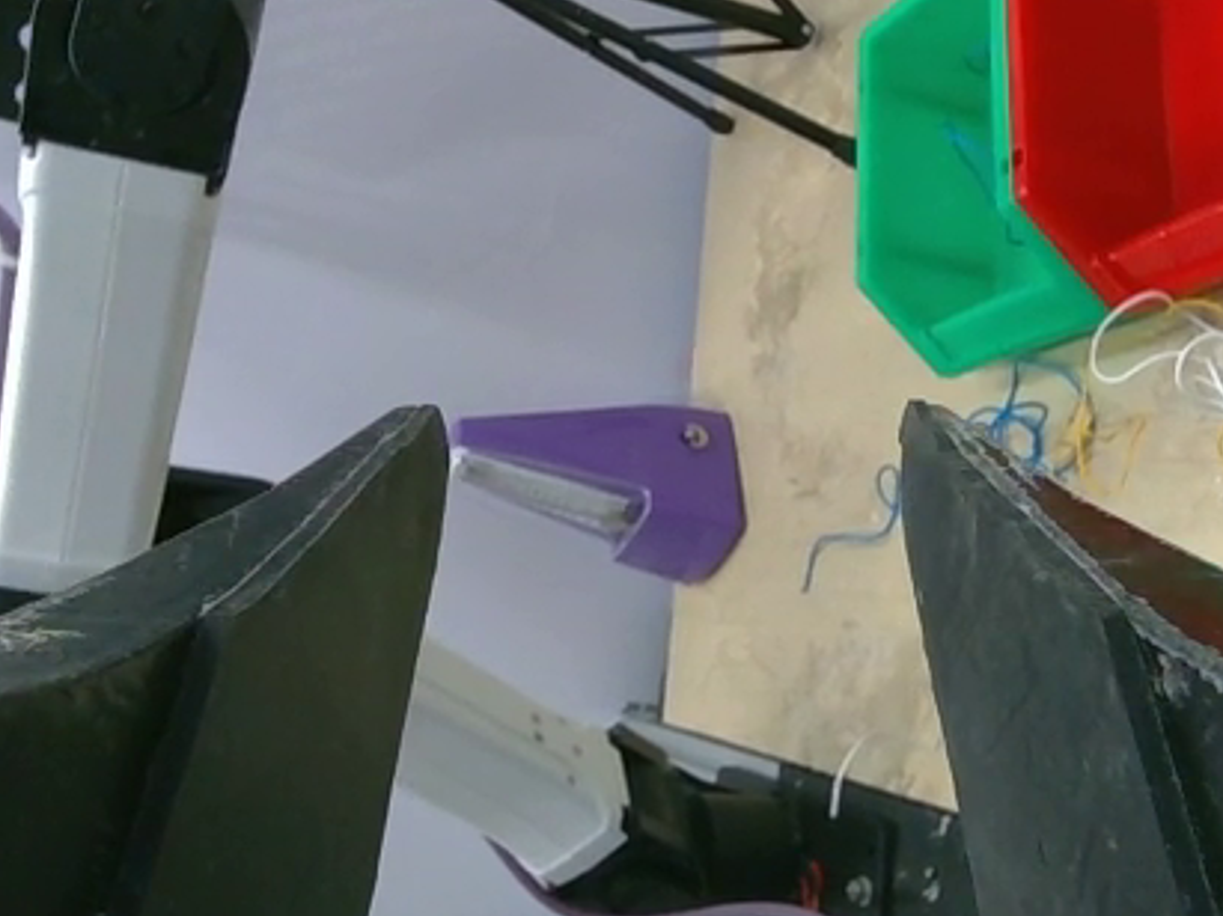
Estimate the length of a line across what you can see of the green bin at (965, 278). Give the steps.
Real span ≈ 18.3 cm
Opposite edges: (899, 1), (997, 357)
Span in the image = √((997 − 899)² + (357 − 1)²) = 369 px
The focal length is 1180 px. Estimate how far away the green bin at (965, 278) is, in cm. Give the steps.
Depth = focal length × real span ÷ span in the image = 1180 × 18.3 ÷ 369 = 58.5 cm
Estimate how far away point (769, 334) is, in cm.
84.0
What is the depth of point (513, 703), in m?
0.555
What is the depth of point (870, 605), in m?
0.654
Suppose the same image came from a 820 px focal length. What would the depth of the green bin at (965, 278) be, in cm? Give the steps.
Depth = focal length × real span ÷ span in the image = 820 × 18.3 ÷ 369 = 40.7 cm
